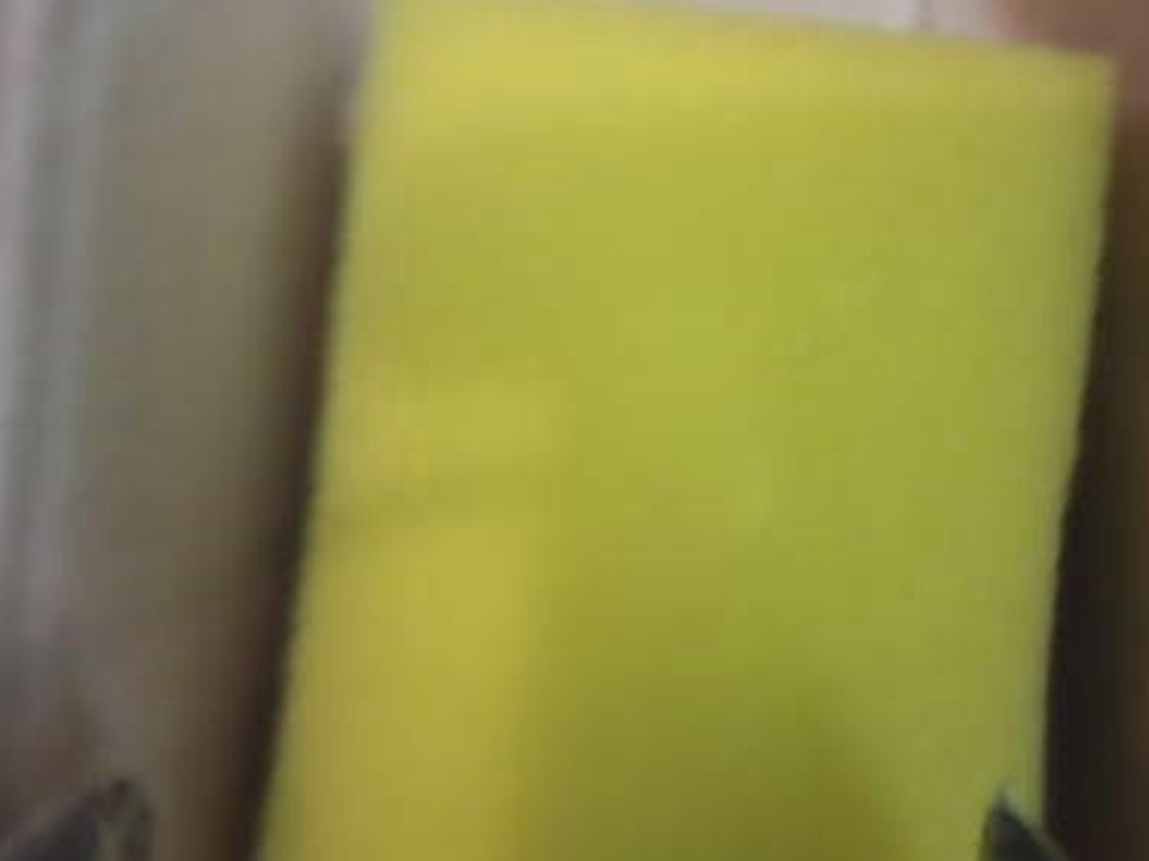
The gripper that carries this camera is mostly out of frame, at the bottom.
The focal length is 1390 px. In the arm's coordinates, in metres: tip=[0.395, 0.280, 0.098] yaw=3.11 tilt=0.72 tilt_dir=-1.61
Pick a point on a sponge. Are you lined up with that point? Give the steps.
Sponge: at (712, 311)
Spot straight below the gripper: (587, 764)
Gap right in the image ≈ 0.010 m
Gap up in the image ≈ 0.038 m
Image right, in the arm's axes = (cos(yaw), sin(yaw)) = (cos(3.11), sin(3.11)) = (-1.000, 0.032)
Image up, in the arm's axes = (-sin(yaw), cos(yaw)) = (-0.032, -1.000)
Move = gap right × image right + gap up × image up = 0.010 × (-1.000, 0.032) + 0.038 × (-0.032, -1.000) = (-0.011, -0.038) m
New position = tip + move = (0.395, 0.280) + (-0.011, -0.038) = (0.384, 0.242) m
Distance to move = √((-0.011)² + (-0.038)²) = 0.040 m
Lined up (within 0.02 m)? 0.040 ≥ 0.02, so no
